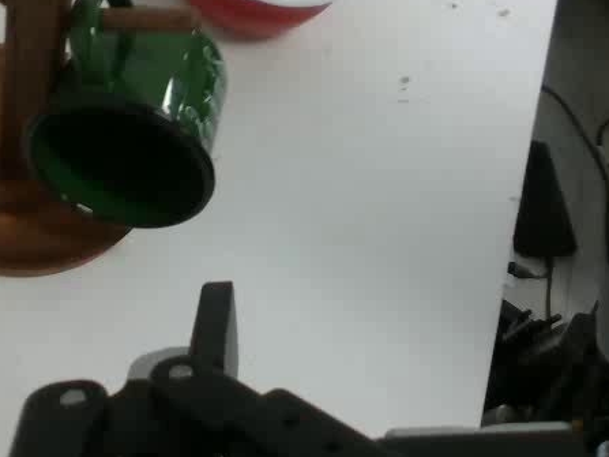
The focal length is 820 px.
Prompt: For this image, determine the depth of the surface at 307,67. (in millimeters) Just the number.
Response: 576

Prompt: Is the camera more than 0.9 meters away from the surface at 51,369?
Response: No

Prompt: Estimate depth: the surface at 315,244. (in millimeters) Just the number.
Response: 516

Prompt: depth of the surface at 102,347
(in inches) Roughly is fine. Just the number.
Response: 17

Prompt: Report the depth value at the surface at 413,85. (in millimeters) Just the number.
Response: 607

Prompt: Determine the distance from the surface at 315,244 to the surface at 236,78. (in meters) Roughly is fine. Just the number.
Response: 0.13

